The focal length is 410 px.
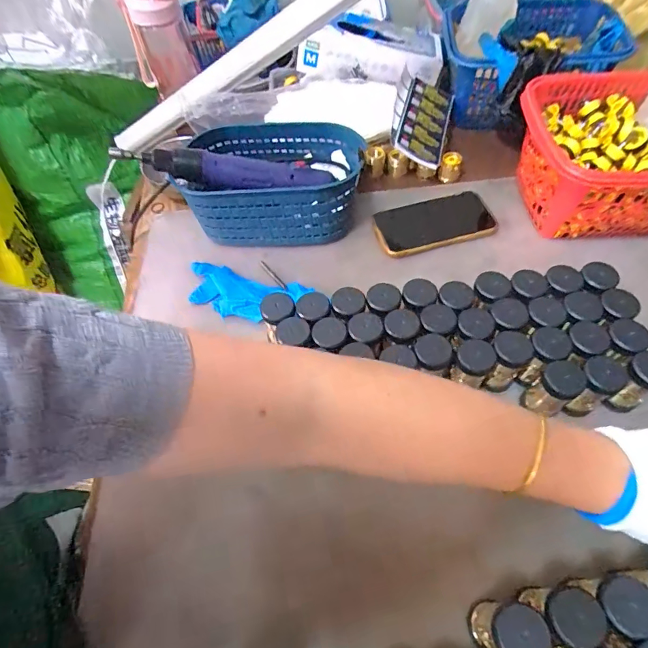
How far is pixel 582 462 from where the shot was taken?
0.820 ft

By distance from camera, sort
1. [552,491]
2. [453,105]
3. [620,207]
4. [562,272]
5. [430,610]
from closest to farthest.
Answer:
1. [552,491]
2. [430,610]
3. [562,272]
4. [620,207]
5. [453,105]

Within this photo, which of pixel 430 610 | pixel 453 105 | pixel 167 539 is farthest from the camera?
pixel 453 105

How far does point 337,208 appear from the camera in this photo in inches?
19.91

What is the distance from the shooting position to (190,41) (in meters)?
0.643

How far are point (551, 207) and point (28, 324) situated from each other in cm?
52.7

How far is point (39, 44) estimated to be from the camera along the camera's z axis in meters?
0.703

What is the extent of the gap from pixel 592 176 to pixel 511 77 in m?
0.203

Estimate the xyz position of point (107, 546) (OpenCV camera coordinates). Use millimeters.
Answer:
(-194, 199, 363)

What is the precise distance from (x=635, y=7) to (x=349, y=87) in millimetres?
517

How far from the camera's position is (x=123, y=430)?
0.593ft

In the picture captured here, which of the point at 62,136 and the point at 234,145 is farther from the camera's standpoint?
the point at 62,136

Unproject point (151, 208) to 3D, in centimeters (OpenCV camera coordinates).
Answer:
(-25.4, -16.9, 61.6)

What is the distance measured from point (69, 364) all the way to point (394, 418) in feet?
0.527

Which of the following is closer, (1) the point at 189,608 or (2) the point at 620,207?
(1) the point at 189,608

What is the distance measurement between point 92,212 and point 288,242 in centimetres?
45.5

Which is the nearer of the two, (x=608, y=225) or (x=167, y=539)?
(x=167, y=539)

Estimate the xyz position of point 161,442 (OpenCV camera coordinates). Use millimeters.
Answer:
(-76, 55, 190)

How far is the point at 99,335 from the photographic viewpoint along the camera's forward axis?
0.185 meters

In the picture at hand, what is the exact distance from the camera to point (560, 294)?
406 millimetres

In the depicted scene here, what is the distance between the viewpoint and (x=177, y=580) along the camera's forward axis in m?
0.360

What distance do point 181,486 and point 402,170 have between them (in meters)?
0.518

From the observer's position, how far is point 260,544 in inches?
14.71
